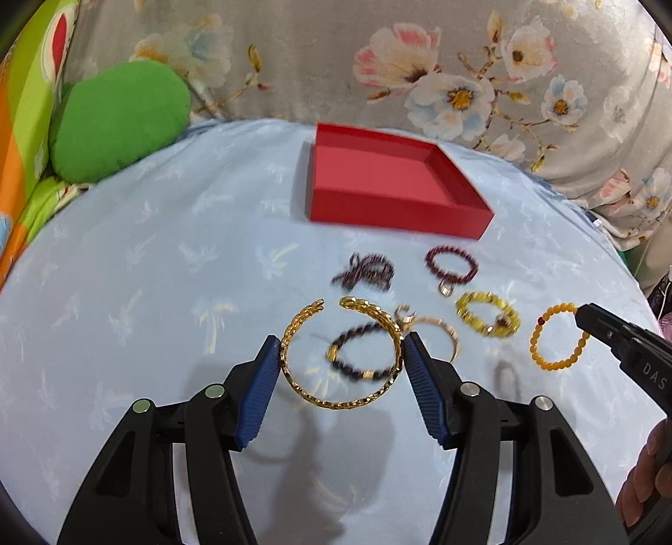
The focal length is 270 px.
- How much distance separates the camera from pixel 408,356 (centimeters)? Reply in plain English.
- Pixel 408,356 has a depth from the camera of 10.6 cm.
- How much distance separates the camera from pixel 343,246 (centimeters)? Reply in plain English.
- Pixel 343,246 has a depth from the camera of 28.1 cm.
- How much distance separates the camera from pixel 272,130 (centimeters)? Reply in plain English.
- Pixel 272,130 has a depth from the camera of 46.2 cm.
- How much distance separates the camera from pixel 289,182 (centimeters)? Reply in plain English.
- Pixel 289,182 has a depth from the camera of 35.9 cm.
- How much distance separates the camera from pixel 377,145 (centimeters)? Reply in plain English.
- Pixel 377,145 has a depth from the camera of 46.1 cm.
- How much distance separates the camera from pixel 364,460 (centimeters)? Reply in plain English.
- Pixel 364,460 has a depth from the camera of 14.5 cm.
